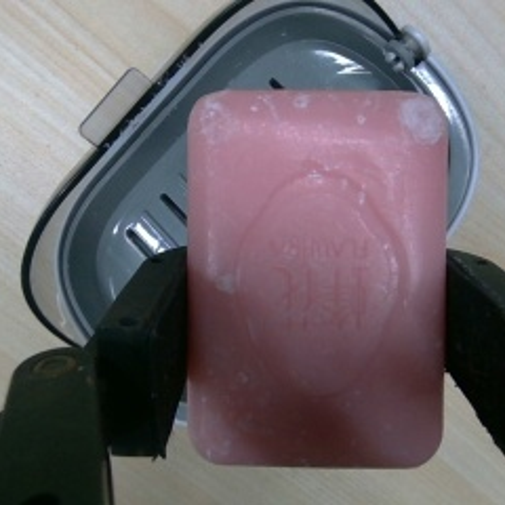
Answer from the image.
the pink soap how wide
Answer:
49 millimetres, roughly.
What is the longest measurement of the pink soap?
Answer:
I'd say 71 millimetres.
